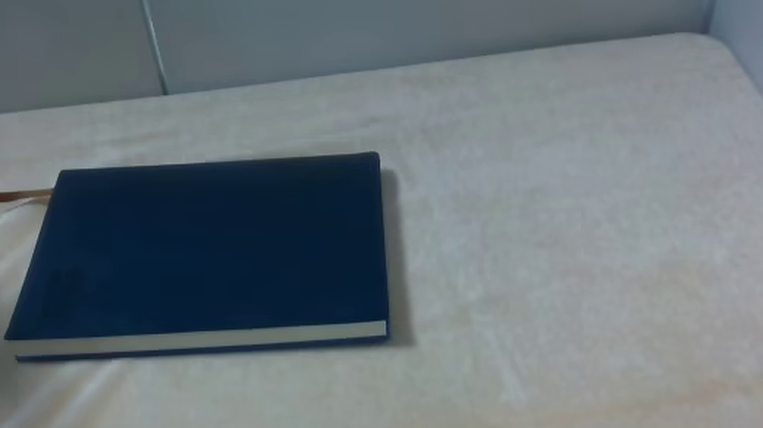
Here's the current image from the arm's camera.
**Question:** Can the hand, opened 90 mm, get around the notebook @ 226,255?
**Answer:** No.

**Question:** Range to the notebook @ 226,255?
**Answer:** 521 mm.

